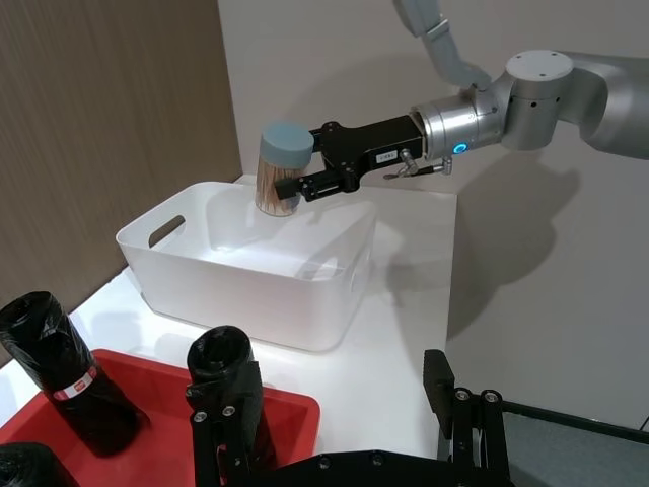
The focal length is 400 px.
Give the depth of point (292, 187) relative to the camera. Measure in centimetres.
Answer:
37.1 cm
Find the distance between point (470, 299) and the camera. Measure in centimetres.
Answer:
97.3 cm
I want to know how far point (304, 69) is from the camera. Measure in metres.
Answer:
0.779 m
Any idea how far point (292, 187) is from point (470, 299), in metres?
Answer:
0.739 m
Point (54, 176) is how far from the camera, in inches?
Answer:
19.7 in
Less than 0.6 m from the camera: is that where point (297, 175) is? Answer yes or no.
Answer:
yes
